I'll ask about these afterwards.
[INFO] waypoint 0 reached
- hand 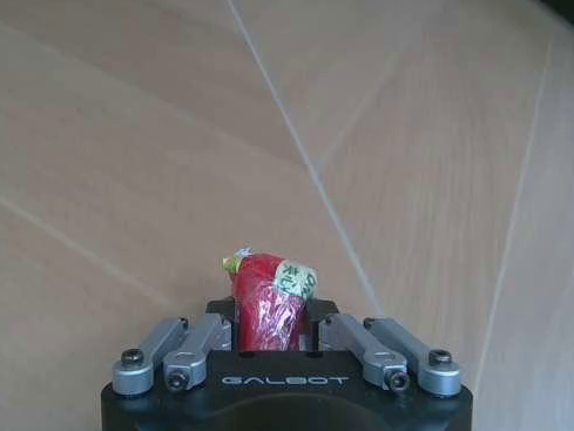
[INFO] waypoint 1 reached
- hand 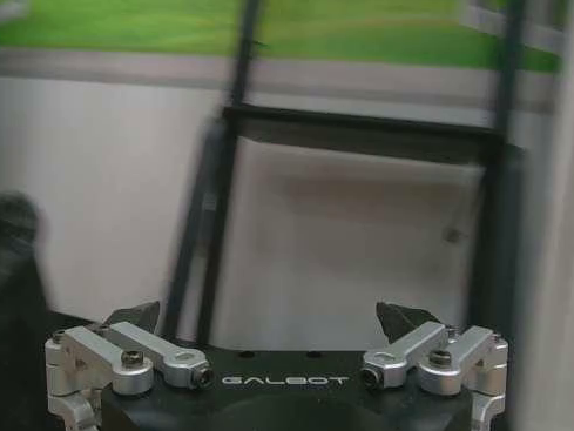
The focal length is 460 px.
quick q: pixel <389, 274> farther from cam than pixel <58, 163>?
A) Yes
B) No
B) No
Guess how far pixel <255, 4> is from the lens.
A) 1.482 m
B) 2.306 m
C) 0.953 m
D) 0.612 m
C) 0.953 m
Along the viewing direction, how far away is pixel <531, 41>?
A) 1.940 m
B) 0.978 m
B) 0.978 m
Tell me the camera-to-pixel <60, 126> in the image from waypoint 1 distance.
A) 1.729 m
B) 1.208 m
B) 1.208 m
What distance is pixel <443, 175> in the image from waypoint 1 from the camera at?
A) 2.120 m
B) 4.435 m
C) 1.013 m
C) 1.013 m
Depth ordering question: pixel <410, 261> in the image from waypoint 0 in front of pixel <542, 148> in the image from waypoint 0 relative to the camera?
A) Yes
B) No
A) Yes
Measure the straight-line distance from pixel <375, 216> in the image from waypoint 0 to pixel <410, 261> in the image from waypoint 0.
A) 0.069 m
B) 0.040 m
B) 0.040 m
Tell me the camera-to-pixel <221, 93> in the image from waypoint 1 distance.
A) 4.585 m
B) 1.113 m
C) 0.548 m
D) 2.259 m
B) 1.113 m
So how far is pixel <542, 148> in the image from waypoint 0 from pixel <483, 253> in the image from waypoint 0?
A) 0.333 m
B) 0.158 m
B) 0.158 m
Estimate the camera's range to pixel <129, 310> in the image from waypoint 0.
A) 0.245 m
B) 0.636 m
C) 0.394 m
A) 0.245 m
